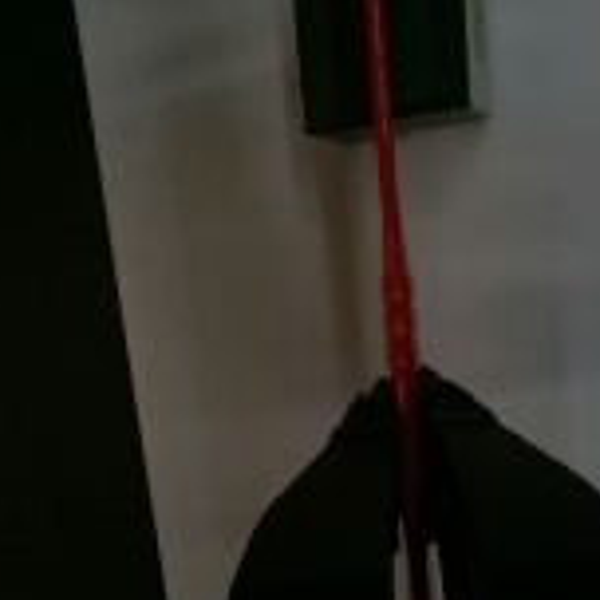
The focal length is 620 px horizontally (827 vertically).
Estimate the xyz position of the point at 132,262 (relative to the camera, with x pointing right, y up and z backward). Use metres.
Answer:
(-0.056, 0.009, -0.218)

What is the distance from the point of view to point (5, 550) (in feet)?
0.810

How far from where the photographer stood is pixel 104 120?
0.216 metres

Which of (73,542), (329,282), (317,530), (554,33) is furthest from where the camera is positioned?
(73,542)

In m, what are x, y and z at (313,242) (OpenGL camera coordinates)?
(0.005, 0.013, -0.197)

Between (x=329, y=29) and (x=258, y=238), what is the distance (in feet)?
0.197

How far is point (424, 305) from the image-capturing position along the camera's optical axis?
18.9 cm

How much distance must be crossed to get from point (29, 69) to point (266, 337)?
0.345 ft

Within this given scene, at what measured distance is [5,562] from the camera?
0.247 metres

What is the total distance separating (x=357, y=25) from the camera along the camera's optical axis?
15.7 cm

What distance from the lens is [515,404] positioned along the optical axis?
183 mm

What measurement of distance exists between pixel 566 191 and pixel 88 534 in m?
0.188

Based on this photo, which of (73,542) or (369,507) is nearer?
(369,507)

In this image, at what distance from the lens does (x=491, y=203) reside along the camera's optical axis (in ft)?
0.589

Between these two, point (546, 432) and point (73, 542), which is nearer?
point (546, 432)

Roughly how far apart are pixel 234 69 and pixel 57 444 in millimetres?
120

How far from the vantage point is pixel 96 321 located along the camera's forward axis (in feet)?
0.737

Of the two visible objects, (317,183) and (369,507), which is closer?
(369,507)

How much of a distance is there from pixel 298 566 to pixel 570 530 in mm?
35

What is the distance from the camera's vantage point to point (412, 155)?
18.6 centimetres

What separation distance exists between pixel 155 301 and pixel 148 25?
0.067 m

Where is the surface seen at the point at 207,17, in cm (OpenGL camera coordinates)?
(-2.8, 6.6, -20.1)

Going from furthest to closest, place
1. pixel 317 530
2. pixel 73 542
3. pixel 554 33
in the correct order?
pixel 73 542 → pixel 554 33 → pixel 317 530
